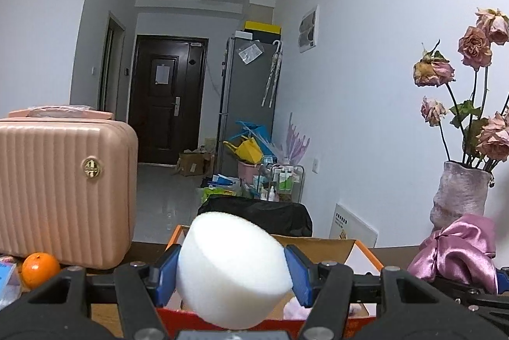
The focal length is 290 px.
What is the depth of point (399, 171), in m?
1.041
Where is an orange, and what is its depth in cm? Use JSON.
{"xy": [39, 268], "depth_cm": 32.8}
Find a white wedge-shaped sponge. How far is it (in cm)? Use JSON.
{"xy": [233, 275], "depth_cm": 11.5}
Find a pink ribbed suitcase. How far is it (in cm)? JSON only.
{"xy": [54, 185], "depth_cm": 36.8}
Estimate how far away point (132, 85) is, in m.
4.344
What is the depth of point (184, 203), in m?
3.133
